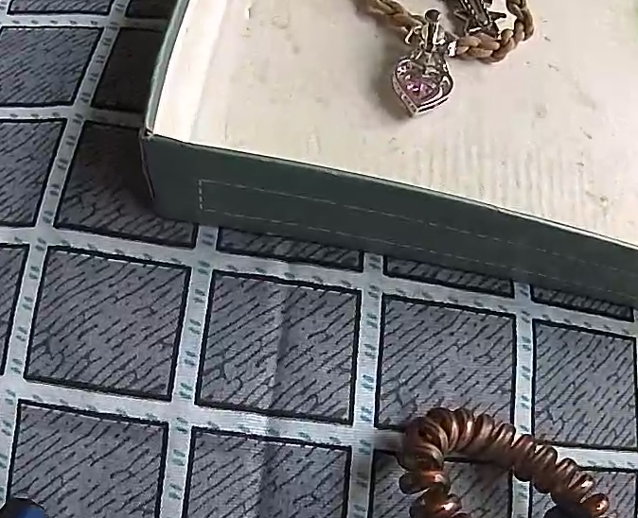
Depth check: is pixel (146, 490) in front of the heart charm seen at (423, 86) from the camera's point of view? (Y/N)
Y
Depth check: is pixel (115, 70) in front of the shallow green box seen at (476, 238) from the camera's point of view? (Y/N)
N
Depth check: is pixel (561, 20) in front of pixel (165, 332) from the camera's point of view? (Y/N)
N
Depth check: is pixel (318, 129) in front of pixel (462, 25) from the camera's point of view? (Y/N)
Y
How far into the scene is pixel (344, 239), counting from the camera? Spell it out.
fourteen centimetres
Please give distance of the shallow green box seen at (476, 238) from the heart charm seen at (423, 86). Spell it out.
six centimetres
